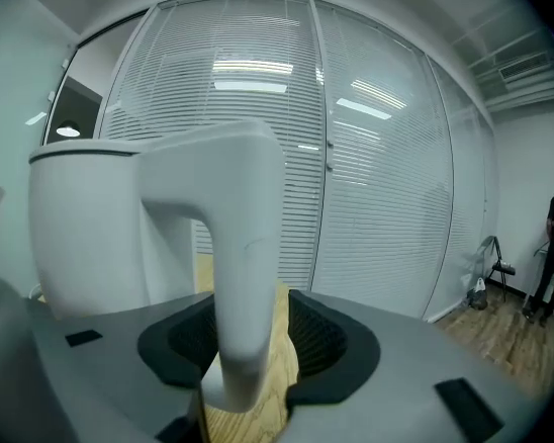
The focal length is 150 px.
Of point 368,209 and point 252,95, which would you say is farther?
point 368,209

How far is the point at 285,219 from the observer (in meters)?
0.612

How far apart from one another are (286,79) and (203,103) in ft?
1.262

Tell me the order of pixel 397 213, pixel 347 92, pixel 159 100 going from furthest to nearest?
1. pixel 397 213
2. pixel 347 92
3. pixel 159 100

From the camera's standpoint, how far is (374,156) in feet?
2.072

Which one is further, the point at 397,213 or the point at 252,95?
the point at 397,213

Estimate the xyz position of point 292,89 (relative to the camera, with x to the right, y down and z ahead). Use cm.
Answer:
(8.4, -57.6, 54.3)

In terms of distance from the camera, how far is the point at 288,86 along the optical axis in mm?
539

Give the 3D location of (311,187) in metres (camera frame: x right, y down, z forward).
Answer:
(0.143, -0.137, 0.611)

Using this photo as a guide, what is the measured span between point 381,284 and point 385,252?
0.189 m

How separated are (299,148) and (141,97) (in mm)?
814

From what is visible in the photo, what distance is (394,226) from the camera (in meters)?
0.705

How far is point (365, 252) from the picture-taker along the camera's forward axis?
688mm

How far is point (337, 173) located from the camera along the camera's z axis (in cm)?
60.9

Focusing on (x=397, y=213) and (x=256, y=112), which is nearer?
(x=256, y=112)

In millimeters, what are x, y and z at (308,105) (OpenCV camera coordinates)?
(149, -498, 563)

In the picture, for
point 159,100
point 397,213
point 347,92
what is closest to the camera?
point 159,100

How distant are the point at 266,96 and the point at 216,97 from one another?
0.698 feet

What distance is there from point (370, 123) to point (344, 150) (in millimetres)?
231

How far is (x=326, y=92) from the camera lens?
0.555 metres

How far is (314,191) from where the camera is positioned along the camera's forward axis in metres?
0.615

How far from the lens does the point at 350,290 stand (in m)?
0.706

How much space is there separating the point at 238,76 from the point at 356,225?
85.1 centimetres
